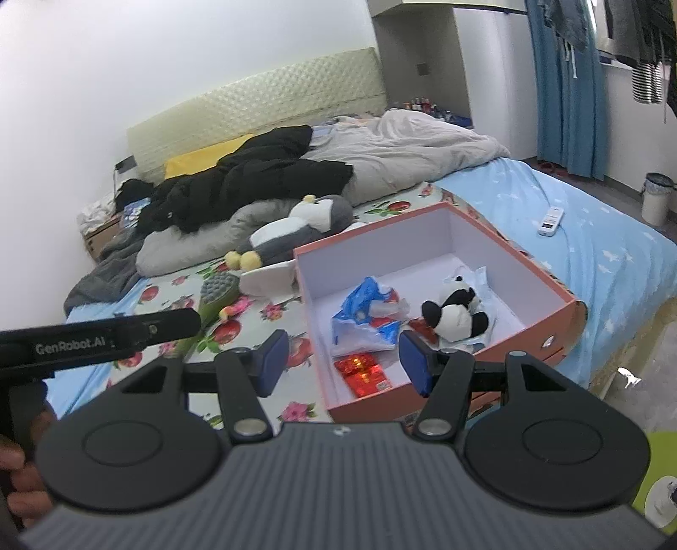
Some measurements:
The surface at (354, 119) lies at roughly 141.7 centimetres from the camera.
The surface at (230, 334) lies at roughly 57.8 centimetres from the camera.
The surface at (510, 50) lies at roughly 163.2 centimetres from the camera.
From the viewpoint of this photo, the surface at (228, 367) is 8.3 centimetres away.
